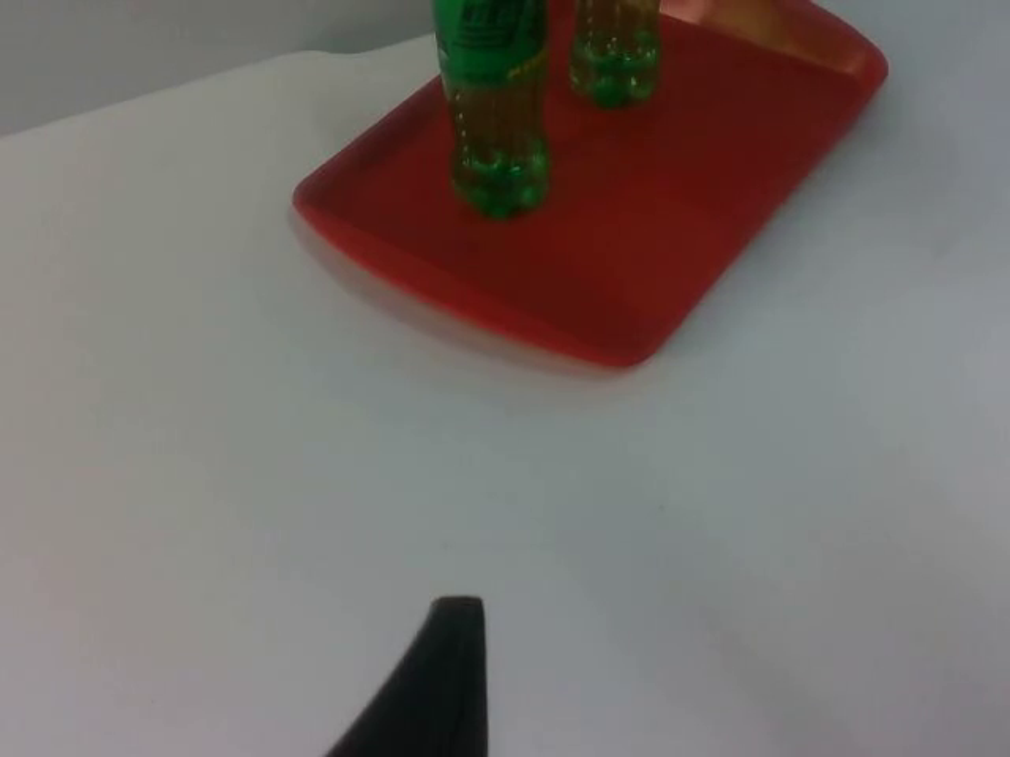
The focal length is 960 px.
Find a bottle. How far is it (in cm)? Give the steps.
Location: (493, 40)
Opposite edges: (450, 109), (541, 107)
Size in pixels = sqrt((541 - 450)^2 + (109 - 107)^2) = 91 px
Physical size: about 5.2 cm
Distance = focal length * physical size / size in pixels = 960 * 5.2 / 91 = 54.9 cm
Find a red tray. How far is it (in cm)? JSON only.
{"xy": [665, 185], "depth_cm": 61.2}
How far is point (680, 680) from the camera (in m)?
0.408
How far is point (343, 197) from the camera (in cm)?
60.7
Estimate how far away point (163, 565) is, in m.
0.453
